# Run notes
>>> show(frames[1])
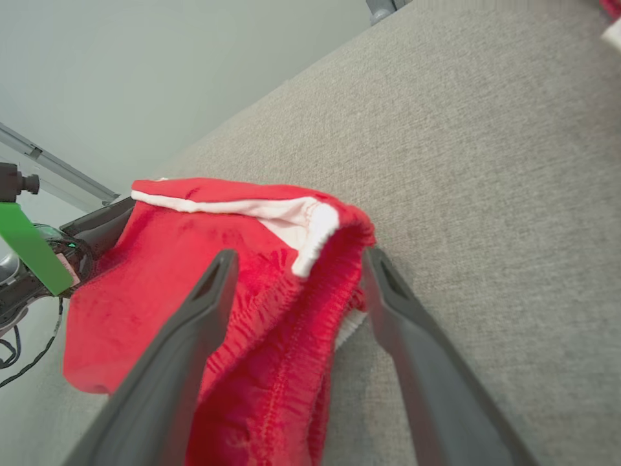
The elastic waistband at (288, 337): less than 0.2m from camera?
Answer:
Yes.
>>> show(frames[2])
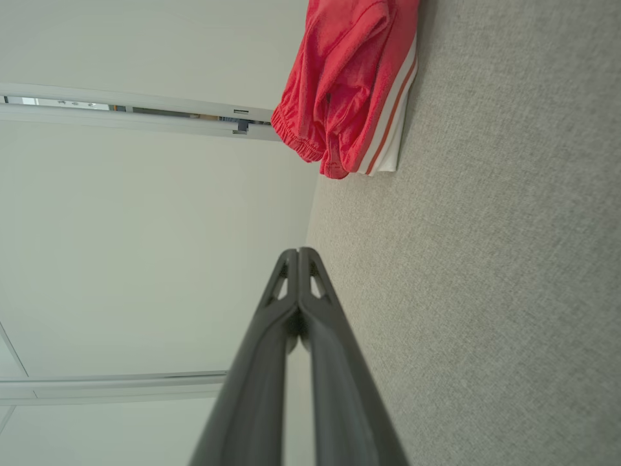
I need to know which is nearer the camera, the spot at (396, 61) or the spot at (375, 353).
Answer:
The spot at (396, 61).
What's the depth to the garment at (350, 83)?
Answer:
0.233m.
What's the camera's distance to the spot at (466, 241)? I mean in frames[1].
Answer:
0.125m.
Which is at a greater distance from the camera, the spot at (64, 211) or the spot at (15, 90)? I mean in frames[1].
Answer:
The spot at (64, 211).
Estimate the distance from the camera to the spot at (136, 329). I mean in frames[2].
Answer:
1.039m.
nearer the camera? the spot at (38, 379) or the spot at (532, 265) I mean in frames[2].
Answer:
The spot at (532, 265).
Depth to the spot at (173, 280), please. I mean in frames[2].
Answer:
0.978m.
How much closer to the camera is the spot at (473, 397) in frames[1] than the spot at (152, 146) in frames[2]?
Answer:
0.696m.
